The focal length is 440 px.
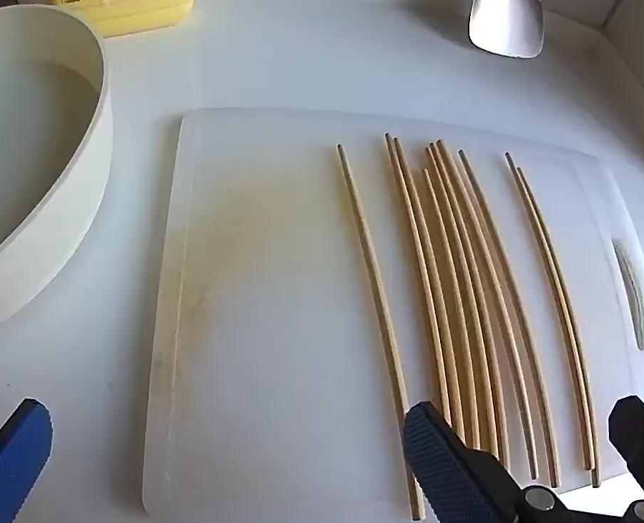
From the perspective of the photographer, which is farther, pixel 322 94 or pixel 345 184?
pixel 322 94

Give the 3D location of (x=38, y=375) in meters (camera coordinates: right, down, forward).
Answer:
(-0.164, 0.068, 0.213)

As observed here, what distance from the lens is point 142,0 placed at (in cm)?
32.2

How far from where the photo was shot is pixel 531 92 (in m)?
0.405

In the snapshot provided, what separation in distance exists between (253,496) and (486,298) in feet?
0.599

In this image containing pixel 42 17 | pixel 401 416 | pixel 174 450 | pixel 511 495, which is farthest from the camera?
pixel 42 17

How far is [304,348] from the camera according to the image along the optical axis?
23.8cm

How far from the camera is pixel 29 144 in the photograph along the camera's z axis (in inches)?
10.08

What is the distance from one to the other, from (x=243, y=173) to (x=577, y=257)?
0.259 meters

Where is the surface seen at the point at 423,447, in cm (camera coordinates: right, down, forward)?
(2.6, 4.4, 9.8)

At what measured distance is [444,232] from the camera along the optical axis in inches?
11.11

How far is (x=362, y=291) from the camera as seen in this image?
0.258 m

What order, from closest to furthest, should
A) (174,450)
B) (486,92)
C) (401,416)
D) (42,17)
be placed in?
1. (174,450)
2. (401,416)
3. (42,17)
4. (486,92)

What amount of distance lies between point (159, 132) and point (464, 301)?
0.804 ft

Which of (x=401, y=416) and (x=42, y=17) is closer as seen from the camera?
(x=401, y=416)

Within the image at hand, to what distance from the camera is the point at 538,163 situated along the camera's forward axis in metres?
0.339

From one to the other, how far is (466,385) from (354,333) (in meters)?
0.074

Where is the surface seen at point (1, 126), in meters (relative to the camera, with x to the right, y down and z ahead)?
(-0.237, -0.109, 0.259)

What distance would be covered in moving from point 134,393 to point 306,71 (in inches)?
11.38

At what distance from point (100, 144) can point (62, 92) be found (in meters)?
0.117

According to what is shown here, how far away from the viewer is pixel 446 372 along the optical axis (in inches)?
9.52

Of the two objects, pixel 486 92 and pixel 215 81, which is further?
pixel 486 92

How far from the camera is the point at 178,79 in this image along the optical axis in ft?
1.090
